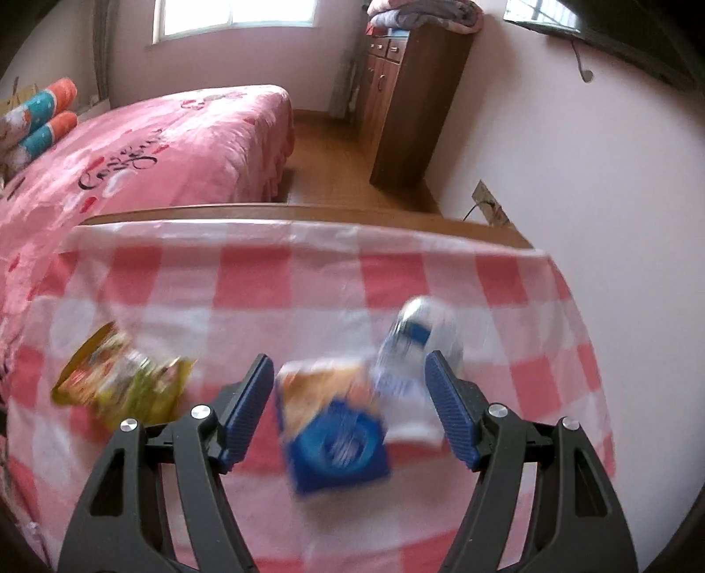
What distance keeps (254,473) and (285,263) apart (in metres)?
0.150

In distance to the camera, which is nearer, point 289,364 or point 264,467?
point 264,467

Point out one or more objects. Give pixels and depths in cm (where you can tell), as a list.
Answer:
- yellow-green wrapper (119, 384)
- pink bed (154, 146): 50.4 cm
- white bag (410, 348): 15.9 cm
- checked desk (507, 282): 23.5 cm
- blue packet (339, 445): 12.3 cm

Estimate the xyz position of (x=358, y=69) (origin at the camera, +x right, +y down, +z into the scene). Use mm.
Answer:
(75, -1685, 1588)

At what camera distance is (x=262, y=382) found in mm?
103

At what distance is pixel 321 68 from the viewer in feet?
5.390

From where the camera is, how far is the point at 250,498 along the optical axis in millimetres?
109

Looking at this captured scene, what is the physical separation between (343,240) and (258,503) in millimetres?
204

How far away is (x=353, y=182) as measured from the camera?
1398 mm

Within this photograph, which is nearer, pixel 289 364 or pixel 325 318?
pixel 289 364

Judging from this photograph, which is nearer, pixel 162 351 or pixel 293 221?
pixel 162 351

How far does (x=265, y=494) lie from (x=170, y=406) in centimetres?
7.3

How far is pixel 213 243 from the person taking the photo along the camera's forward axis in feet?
0.655

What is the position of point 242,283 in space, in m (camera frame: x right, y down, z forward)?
(-0.079, -0.003, 0.189)

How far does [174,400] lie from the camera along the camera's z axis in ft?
0.401

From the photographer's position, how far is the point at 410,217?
0.266 meters

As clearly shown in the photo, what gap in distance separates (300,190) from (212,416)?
1332mm

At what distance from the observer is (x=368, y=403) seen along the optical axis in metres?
0.143
